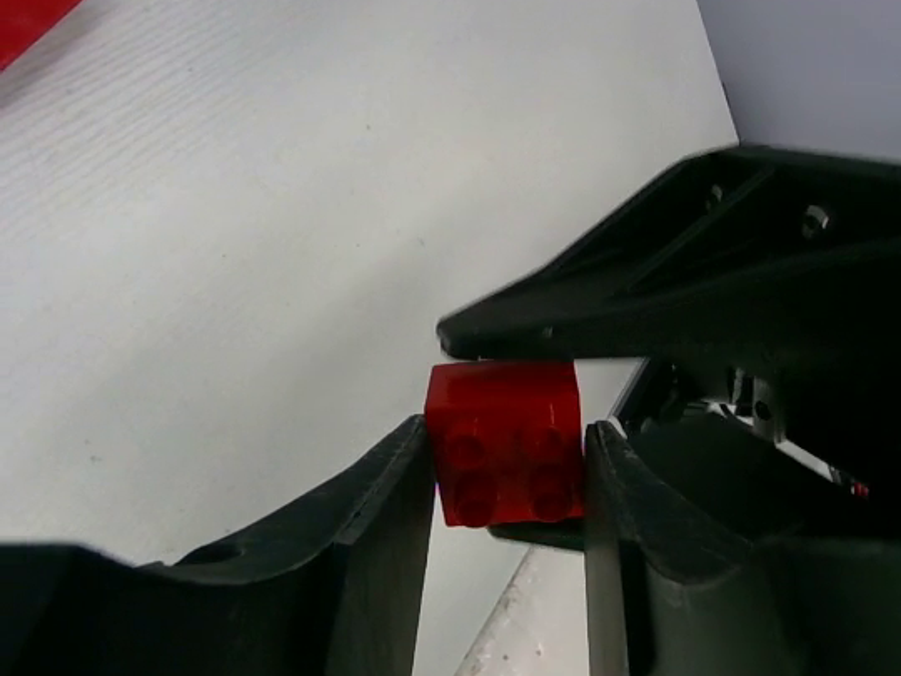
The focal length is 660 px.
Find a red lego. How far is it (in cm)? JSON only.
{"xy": [503, 419], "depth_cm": 13.2}
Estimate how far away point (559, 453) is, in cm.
13.5
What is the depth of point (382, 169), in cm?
35.2
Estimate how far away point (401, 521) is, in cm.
10.9
